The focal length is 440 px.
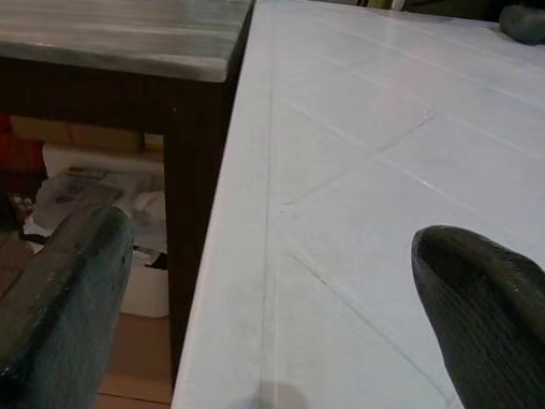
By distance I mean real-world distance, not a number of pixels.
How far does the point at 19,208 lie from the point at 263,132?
86.0 centimetres

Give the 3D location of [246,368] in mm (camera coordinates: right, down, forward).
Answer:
(-9, 57, 151)

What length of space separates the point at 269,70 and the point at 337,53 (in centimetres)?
9.5

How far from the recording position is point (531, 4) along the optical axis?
61.6cm

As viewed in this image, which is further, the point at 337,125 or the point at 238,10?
the point at 238,10

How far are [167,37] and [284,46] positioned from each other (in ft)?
0.367

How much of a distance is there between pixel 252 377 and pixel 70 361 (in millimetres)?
93

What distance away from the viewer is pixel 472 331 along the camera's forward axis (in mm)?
81

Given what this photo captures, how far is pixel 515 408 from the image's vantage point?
0.070 meters

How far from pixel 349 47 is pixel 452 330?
41.2cm

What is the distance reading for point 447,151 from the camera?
0.976ft

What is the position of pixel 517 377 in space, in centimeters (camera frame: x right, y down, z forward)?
(3.8, 2.7, 6.9)

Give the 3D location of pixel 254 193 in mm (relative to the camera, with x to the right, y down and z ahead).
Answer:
(-10, -6, 233)

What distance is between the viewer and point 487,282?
78 mm

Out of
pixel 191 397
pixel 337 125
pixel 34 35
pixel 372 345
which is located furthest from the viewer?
pixel 34 35

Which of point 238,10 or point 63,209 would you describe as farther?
point 63,209

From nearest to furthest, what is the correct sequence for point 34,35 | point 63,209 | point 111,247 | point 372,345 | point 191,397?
point 111,247 < point 191,397 < point 372,345 < point 34,35 < point 63,209

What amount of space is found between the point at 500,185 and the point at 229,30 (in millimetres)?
294

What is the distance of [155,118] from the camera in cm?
39.4

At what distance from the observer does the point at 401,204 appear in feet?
0.794

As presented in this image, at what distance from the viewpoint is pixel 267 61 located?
388mm

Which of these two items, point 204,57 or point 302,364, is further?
point 204,57

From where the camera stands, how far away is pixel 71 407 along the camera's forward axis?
0.067 metres
